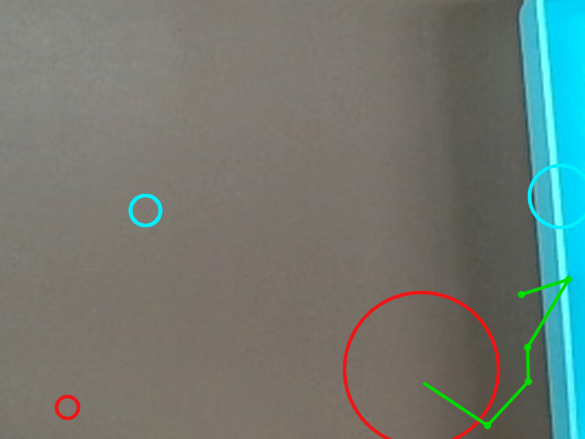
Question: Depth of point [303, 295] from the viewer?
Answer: That's 55.7 centimeters.

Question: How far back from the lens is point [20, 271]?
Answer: 57.2 centimeters.

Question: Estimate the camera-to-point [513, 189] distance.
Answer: It's 54.3 centimeters away.

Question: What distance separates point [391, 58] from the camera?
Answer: The camera is 54.5 centimeters from point [391, 58].

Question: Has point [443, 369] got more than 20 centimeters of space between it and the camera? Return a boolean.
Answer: true

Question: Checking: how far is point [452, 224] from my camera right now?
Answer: Depth: 54.7 centimeters.

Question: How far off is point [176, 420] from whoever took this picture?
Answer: It's 56.7 centimeters away.

